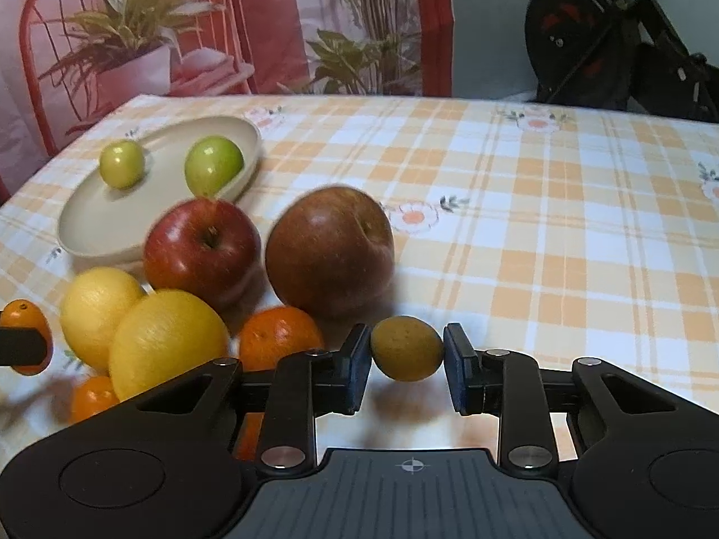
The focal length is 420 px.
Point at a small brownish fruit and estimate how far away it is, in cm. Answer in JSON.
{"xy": [406, 349], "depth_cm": 13.5}
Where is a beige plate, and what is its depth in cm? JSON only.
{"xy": [103, 225], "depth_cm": 29.1}
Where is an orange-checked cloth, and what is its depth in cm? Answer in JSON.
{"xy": [672, 250], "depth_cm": 22.2}
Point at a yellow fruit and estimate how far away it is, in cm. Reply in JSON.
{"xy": [168, 334], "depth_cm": 14.9}
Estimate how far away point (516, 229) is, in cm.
25.1
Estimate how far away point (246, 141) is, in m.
0.334
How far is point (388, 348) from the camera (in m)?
0.135
